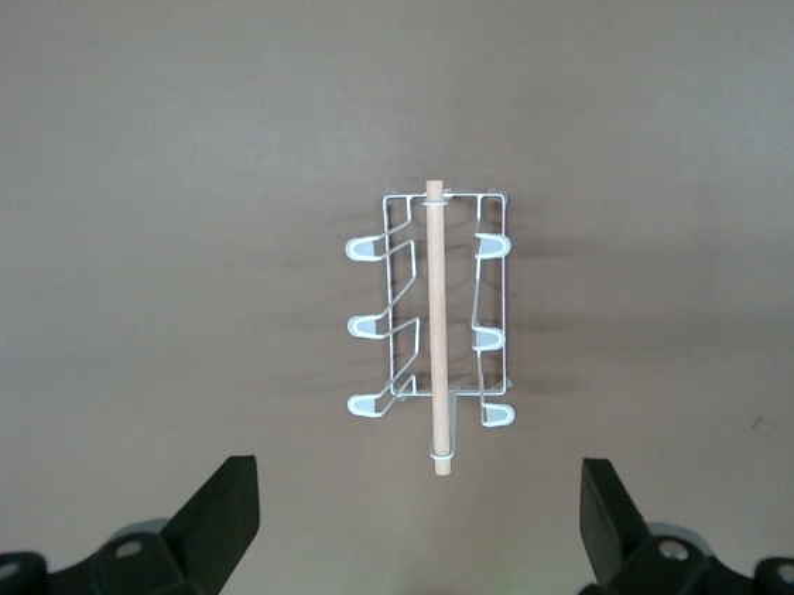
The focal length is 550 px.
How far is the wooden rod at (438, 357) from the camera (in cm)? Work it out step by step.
Real size ≈ 24.7 cm
Endpoints: (434, 181), (441, 474)
Size in the image = √((441 − 434)² + (474 − 181)²) = 293 px
Distance from the camera = focal length × real size / size in the image = 550 × 24.7 / 293 = 46.4 cm
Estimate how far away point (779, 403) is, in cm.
63.6
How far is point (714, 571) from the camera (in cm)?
10.4
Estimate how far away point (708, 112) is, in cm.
58.2
